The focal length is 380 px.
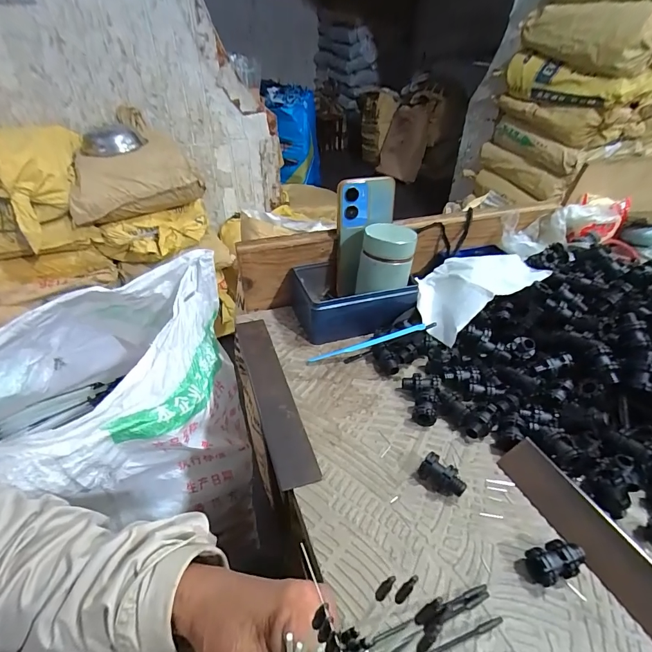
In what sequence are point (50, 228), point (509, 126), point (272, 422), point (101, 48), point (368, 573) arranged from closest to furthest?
point (368, 573) < point (272, 422) < point (50, 228) < point (101, 48) < point (509, 126)

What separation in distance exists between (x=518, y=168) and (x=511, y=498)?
2193 millimetres

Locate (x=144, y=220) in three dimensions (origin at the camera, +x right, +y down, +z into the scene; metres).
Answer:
(-0.695, -0.406, 1.453)

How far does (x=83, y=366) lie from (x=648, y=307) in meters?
0.793

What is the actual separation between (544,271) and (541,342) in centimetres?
9.9

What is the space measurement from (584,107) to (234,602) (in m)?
2.233

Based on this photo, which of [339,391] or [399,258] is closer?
[339,391]

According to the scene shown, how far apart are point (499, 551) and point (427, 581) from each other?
0.205ft

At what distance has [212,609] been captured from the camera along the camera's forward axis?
20.5 cm

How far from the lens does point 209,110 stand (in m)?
1.984

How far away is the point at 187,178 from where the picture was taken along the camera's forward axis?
4.839 ft

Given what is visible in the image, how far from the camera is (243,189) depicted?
2.197 metres

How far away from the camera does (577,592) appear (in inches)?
10.42

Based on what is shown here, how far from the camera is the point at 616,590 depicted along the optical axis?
0.264 meters

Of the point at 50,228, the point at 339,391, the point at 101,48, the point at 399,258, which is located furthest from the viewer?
the point at 101,48

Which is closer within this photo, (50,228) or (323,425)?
(323,425)

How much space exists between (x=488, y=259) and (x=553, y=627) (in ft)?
1.266

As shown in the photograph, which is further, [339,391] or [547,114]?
[547,114]

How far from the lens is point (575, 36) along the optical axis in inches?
64.53

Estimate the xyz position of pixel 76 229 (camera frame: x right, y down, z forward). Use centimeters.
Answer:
(-91.8, -35.4, 139.5)

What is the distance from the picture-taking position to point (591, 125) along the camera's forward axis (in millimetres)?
1746

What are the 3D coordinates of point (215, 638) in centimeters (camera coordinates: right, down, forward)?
(-5.6, 15.9, 19.2)

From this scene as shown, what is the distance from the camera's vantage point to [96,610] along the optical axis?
22.5 cm
